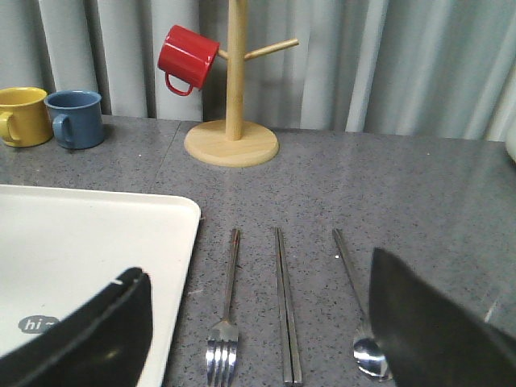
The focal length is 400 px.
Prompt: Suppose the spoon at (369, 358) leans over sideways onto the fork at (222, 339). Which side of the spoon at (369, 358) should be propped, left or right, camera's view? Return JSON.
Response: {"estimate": "left"}

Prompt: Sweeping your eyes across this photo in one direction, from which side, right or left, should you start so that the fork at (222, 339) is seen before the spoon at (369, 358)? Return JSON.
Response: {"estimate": "left"}

